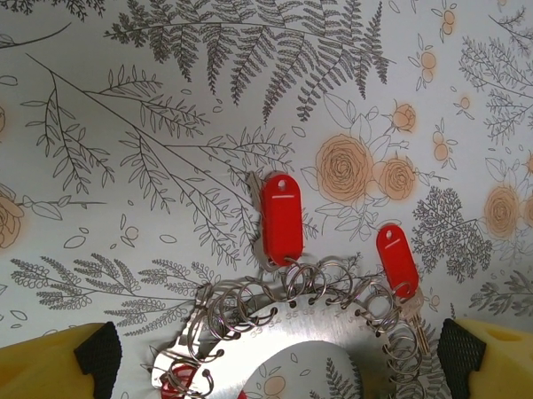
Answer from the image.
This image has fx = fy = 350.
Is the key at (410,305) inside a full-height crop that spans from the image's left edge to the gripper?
No.
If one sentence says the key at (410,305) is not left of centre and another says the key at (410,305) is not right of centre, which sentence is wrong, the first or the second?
The second.
